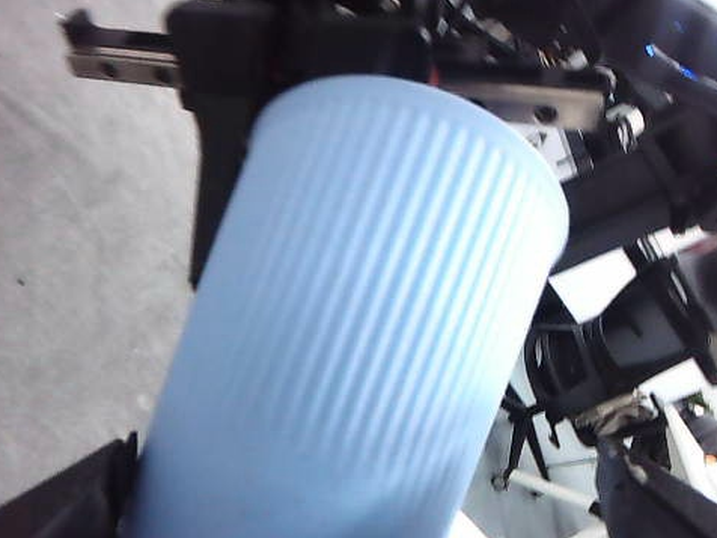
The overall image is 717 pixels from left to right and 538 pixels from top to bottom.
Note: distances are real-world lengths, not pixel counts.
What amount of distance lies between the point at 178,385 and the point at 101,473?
19 mm

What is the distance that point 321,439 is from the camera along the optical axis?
0.106 m

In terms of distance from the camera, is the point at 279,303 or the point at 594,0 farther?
the point at 594,0

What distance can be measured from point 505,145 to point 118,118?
524mm

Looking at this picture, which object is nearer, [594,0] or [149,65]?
[149,65]

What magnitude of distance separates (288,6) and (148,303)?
35.5cm

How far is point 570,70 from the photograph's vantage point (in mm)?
187

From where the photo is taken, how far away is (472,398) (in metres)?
0.116

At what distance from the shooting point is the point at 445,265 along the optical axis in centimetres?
11.2

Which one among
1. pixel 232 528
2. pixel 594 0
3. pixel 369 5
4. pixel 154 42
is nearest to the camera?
pixel 232 528

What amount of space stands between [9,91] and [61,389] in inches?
8.95

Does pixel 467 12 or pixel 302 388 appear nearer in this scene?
pixel 302 388

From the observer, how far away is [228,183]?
192mm

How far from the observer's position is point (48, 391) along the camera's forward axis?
1.285 ft

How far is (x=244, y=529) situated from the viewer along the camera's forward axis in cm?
10.5

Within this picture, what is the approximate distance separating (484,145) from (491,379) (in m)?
0.040

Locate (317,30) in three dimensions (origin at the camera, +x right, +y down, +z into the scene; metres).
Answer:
(-0.010, -0.057, 0.166)

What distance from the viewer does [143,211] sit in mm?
543

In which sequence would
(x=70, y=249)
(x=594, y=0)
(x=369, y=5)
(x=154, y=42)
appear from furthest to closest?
(x=70, y=249) → (x=594, y=0) → (x=154, y=42) → (x=369, y=5)

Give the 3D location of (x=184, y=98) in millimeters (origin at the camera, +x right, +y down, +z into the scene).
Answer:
(-48, -47, 190)

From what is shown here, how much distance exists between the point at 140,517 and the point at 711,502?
3.54 inches

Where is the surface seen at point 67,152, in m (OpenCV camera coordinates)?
(-0.212, -0.084, 0.506)

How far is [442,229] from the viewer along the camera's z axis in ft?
0.370
